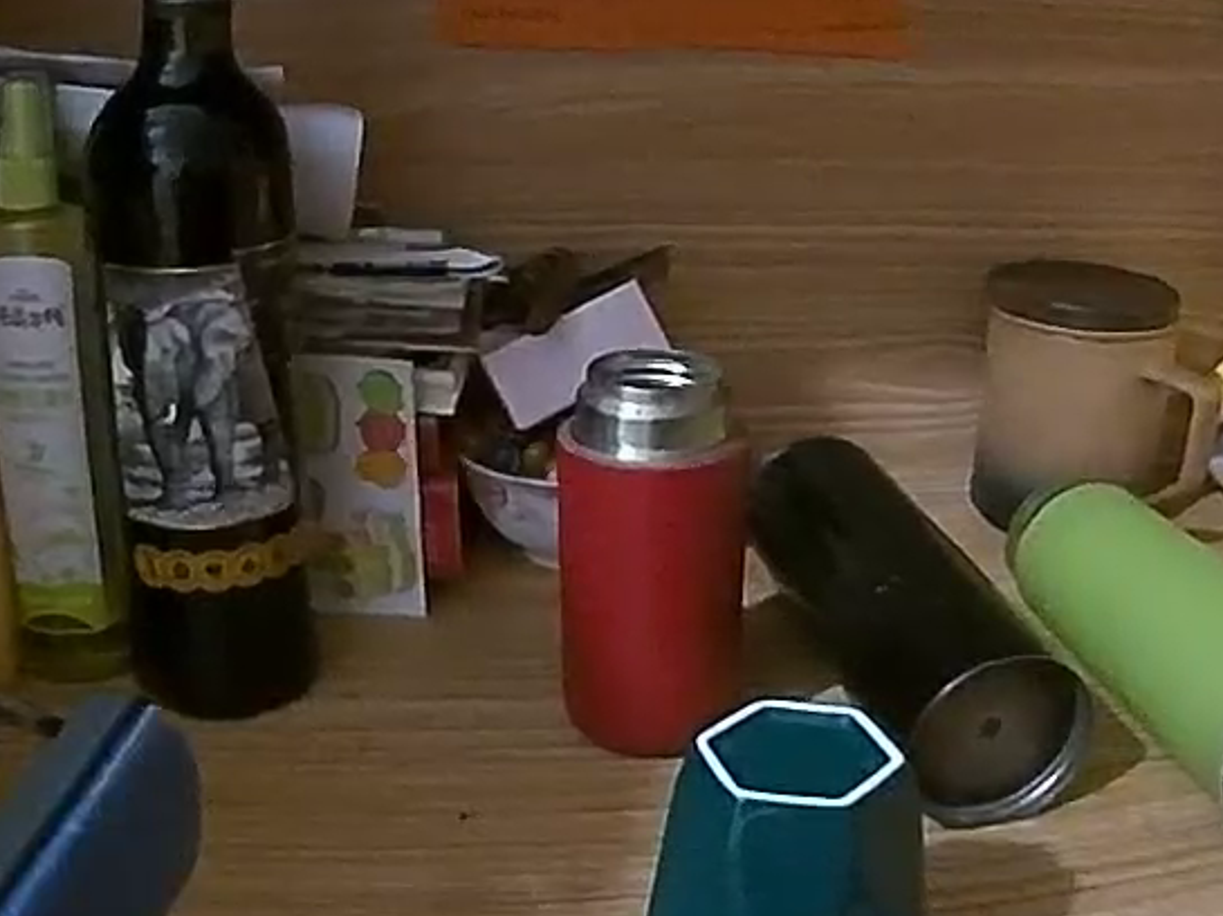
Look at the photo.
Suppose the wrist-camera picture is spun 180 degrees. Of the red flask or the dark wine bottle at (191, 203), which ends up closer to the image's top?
the red flask

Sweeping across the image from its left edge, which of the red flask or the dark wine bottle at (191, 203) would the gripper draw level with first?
the dark wine bottle

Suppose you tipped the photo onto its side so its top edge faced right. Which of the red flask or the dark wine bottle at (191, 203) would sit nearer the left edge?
the red flask

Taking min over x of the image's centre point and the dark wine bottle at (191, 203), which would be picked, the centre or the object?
the object

